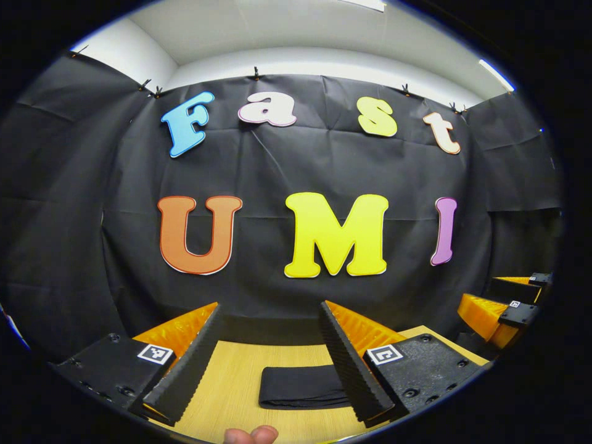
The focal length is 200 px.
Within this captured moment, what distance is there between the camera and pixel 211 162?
59.9 centimetres

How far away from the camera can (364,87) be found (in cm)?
64.6

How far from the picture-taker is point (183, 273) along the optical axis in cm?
54.9

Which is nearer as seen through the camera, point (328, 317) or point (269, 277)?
point (328, 317)

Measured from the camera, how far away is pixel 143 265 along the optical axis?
20.86 inches

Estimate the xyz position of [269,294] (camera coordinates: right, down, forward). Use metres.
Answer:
(-0.077, 0.252, 0.564)

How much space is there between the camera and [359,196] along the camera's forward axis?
0.604m

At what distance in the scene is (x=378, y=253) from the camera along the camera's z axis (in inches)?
23.32

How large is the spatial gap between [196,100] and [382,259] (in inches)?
38.71

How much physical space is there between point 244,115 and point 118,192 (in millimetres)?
587

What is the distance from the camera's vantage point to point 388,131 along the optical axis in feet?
2.049

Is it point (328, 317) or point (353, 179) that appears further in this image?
point (353, 179)

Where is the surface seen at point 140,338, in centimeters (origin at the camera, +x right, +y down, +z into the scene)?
(-8.1, 7.2, 6.2)

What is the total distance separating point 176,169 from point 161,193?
0.369 feet

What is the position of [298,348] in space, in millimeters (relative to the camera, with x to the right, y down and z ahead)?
(21, 527, 592)

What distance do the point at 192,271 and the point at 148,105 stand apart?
0.899m

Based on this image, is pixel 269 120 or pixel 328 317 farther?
pixel 269 120

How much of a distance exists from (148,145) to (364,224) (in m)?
0.873

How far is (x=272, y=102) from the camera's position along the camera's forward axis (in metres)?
0.605

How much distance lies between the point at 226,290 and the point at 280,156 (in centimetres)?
51.5

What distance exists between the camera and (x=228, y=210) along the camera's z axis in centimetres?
58.4
